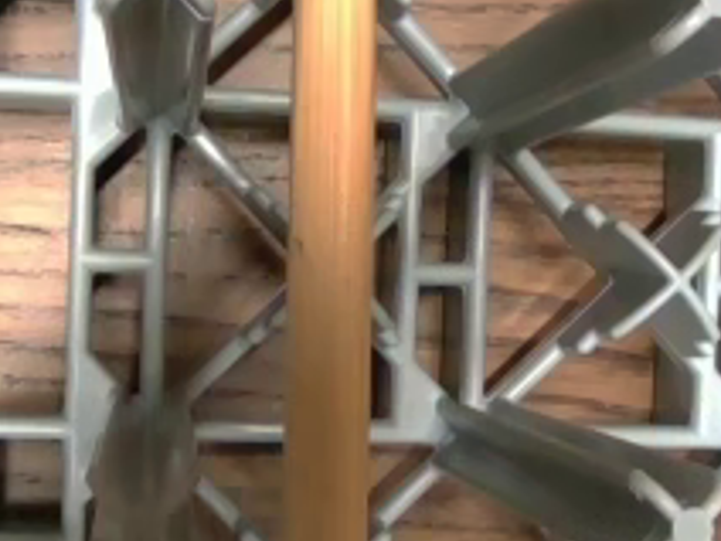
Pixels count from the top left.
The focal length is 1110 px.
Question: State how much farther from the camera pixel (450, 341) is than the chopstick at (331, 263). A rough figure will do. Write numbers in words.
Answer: eighty-eight millimetres

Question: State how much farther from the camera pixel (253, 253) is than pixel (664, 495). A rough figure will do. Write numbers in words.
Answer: seventy-seven millimetres

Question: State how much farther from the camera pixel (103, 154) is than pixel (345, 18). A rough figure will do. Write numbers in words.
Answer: seventy-three millimetres

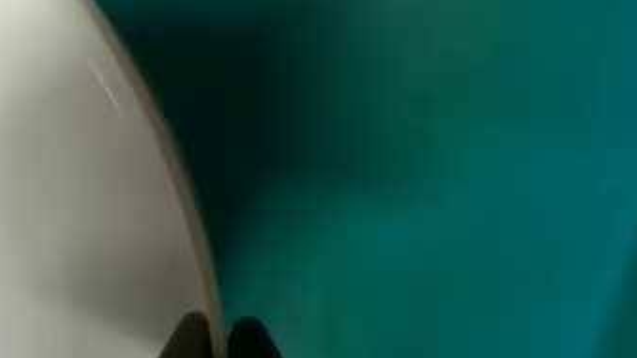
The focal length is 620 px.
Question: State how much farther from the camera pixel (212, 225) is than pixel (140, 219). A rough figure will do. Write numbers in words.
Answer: twenty-seven millimetres

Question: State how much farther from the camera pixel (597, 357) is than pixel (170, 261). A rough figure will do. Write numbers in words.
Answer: thirty-six millimetres

